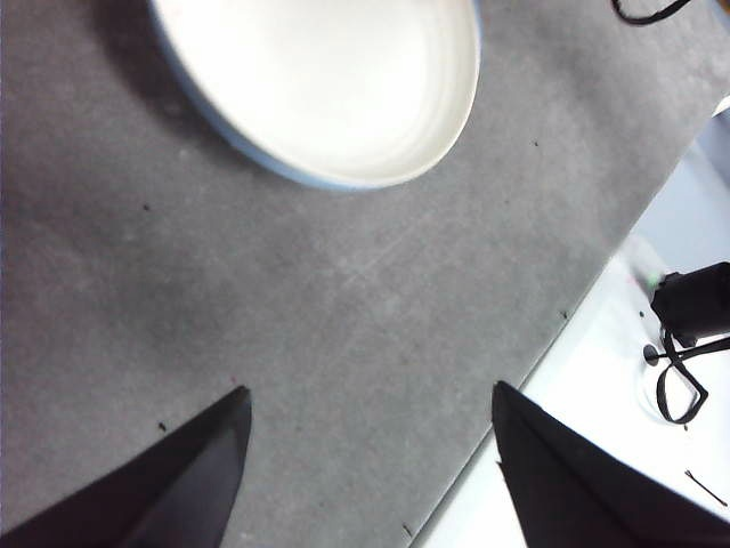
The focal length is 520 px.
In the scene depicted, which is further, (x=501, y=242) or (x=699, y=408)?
(x=699, y=408)

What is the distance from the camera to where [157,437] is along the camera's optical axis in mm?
268

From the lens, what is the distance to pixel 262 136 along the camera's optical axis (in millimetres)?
320

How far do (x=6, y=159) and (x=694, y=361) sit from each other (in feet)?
1.866

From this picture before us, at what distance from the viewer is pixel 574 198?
487 millimetres

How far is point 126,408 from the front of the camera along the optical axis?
265 mm

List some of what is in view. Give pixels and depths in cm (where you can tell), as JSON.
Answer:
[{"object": "white plate", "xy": [332, 80], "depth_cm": 35.4}, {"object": "thin blue plate", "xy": [245, 150]}]

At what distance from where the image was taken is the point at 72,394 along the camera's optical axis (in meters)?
0.255

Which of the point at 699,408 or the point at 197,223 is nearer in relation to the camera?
the point at 197,223

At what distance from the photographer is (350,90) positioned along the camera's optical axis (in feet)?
1.179

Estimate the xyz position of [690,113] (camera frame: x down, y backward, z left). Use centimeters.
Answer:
(-19.9, -64.1, -39.0)

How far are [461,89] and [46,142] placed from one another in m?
0.265

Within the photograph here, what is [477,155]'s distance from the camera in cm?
44.1

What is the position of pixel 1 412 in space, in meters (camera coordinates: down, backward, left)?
(0.064, -0.240, 0.172)

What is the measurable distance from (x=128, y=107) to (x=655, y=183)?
0.513 meters

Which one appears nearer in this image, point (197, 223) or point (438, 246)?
point (197, 223)

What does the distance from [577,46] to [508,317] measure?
0.342 m

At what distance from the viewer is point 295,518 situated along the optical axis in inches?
11.40
